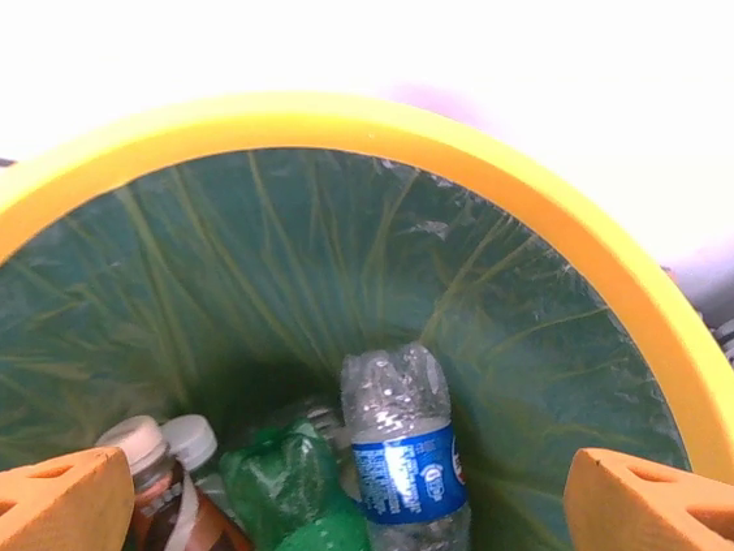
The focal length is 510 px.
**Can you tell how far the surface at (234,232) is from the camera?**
Around 23.3 cm.

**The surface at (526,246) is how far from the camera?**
Around 20.9 cm.

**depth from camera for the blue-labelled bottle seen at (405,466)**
Around 25.5 cm.

